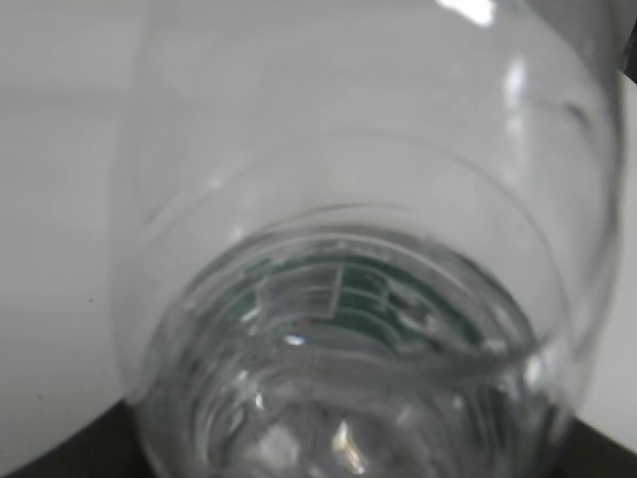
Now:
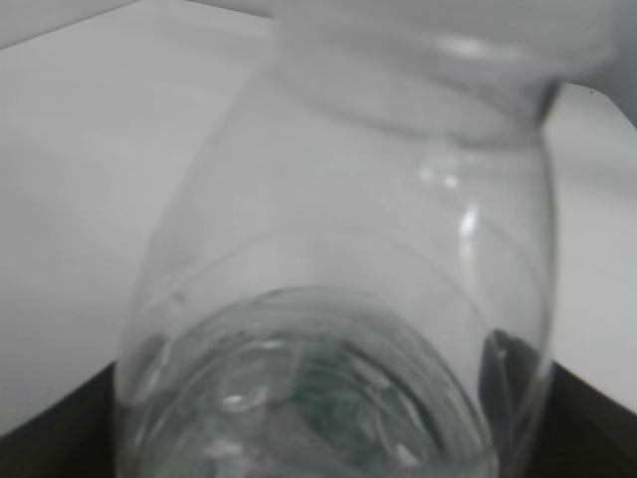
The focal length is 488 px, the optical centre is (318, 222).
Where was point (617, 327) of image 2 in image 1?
[539, 197]
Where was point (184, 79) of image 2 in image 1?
[62, 36]
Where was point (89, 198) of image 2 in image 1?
out of view
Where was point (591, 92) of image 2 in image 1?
out of view
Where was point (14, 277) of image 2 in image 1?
out of view
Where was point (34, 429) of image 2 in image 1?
on the gripper
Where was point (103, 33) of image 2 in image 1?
out of view
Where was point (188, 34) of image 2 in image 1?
out of view
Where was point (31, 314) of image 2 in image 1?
out of view
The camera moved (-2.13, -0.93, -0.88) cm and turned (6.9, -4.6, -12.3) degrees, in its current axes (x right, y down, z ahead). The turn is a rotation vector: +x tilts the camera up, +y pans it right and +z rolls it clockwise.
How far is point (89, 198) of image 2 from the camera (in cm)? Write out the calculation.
In image 1: out of view, so can't triangulate
Estimated depth ≈ 27.0 cm
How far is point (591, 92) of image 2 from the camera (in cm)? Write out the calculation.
In image 1: out of view, so can't triangulate
Estimated depth ≈ 56.5 cm
